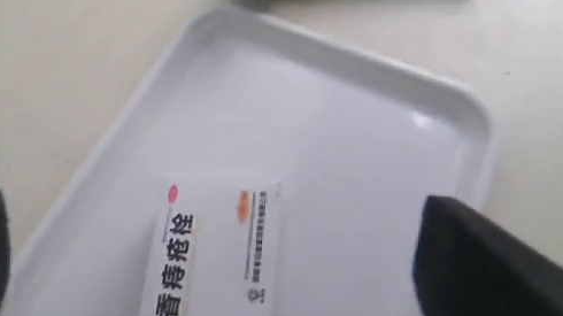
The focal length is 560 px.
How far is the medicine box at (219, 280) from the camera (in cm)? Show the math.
Real size ≈ 5.4 cm
Opposite edges: (146, 276), (273, 283)
Size in pixels = √((273 - 146)² + (283 - 276)²) = 127 px
Distance = focal length × real size / size in pixels = 560 × 5.4 / 127 = 23.8 cm
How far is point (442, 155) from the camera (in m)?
0.30
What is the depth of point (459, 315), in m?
0.10
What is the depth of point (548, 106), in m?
0.32
